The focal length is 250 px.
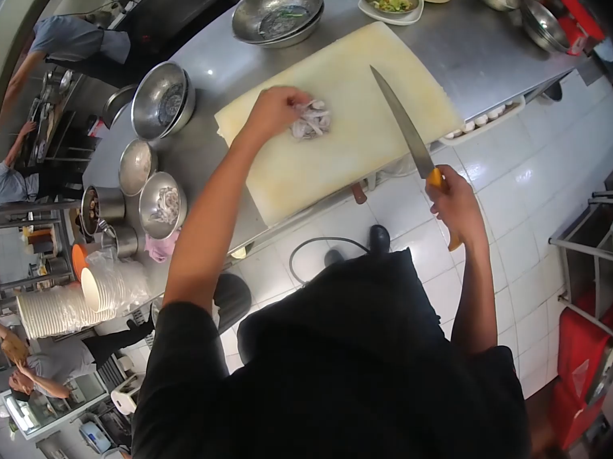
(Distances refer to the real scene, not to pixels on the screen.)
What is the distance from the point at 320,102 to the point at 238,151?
215 millimetres

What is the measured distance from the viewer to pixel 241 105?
0.49m

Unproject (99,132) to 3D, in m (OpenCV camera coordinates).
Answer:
(-1.790, -0.875, 1.456)

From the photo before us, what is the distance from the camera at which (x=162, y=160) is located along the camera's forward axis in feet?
2.01

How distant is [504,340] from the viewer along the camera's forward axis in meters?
0.94

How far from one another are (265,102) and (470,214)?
1.135 feet

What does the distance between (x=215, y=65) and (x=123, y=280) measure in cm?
65.9

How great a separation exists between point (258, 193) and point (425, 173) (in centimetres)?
31.7

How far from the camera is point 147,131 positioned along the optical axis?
1.810 ft

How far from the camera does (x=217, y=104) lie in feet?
1.82

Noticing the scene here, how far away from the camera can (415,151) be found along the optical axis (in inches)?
15.48

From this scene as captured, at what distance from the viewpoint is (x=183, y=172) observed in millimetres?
624

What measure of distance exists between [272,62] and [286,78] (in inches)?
4.00

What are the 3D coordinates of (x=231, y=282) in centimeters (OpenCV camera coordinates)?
(-46.6, 33.1, 146.2)

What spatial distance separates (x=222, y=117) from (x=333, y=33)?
0.35 meters

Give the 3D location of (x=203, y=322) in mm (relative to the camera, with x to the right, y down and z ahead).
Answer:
(-121, 110, 259)

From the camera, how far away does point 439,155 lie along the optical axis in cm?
112.3

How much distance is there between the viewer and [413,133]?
1.236 ft
